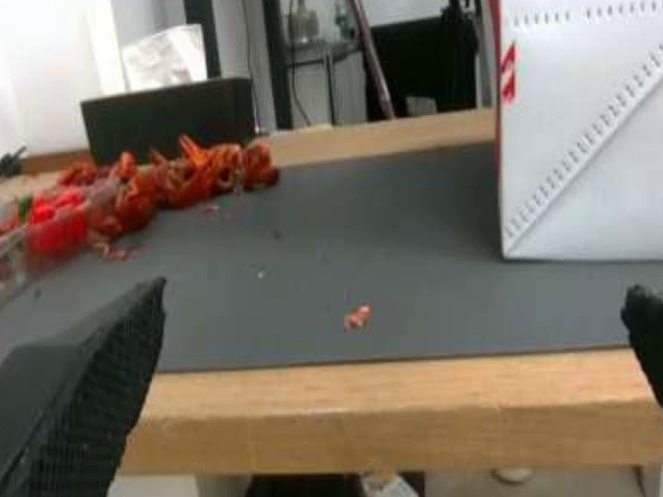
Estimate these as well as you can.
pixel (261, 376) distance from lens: 0.238 meters
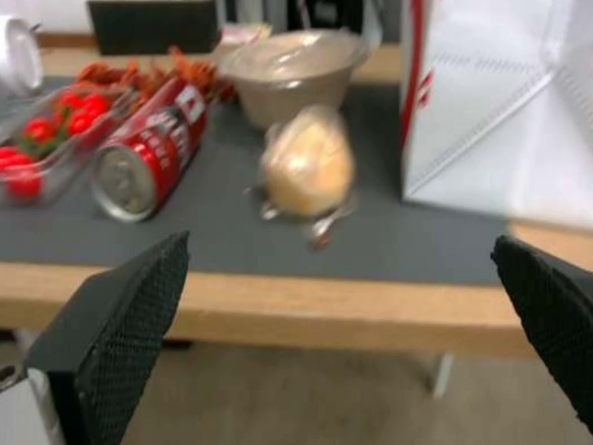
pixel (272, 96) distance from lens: 0.394 meters
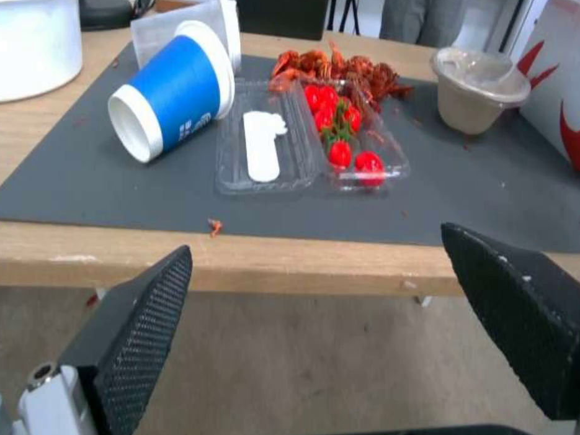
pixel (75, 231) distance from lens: 0.250 meters
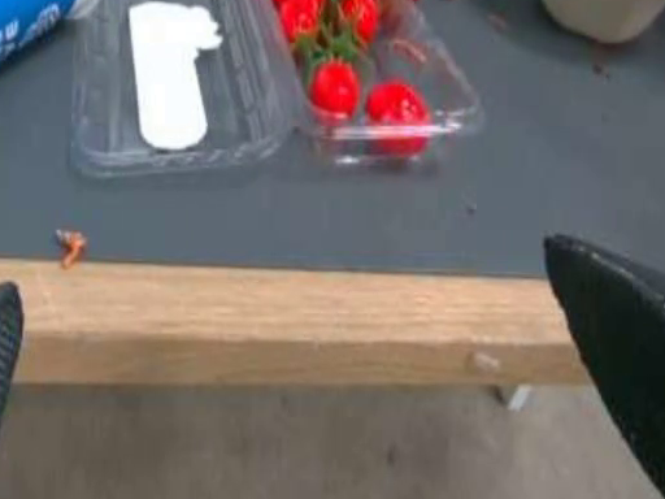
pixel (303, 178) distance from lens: 0.319 meters
